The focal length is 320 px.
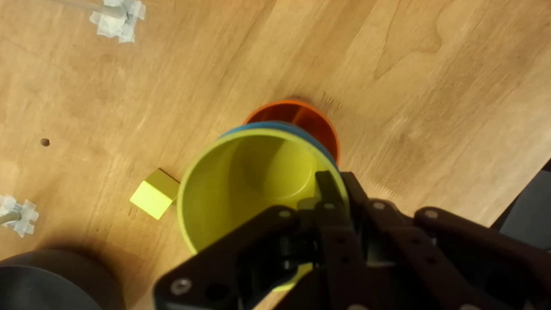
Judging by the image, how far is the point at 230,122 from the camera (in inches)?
12.31

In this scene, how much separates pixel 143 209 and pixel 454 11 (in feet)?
1.115

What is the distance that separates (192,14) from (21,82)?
185 millimetres

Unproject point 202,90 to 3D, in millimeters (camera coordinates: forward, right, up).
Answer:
(305, -72, 64)

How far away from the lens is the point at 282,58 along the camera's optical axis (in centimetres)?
29.3

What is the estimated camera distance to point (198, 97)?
1.008 ft

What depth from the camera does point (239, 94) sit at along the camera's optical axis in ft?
0.999

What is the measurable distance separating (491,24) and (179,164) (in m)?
0.318

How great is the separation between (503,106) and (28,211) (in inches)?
19.83

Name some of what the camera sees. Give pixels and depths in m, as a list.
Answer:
- yellow cup (241,181): 0.219 m

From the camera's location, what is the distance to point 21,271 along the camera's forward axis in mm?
349

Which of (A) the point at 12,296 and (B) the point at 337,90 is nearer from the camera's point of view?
(B) the point at 337,90

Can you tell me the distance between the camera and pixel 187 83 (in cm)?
30.4

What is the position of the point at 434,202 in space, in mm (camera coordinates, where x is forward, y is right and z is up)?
(325, 163, -47)

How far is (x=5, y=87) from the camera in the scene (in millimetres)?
314

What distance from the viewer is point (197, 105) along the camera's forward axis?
1.015ft

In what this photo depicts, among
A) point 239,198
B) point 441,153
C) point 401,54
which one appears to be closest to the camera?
point 239,198

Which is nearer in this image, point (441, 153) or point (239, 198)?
point (239, 198)
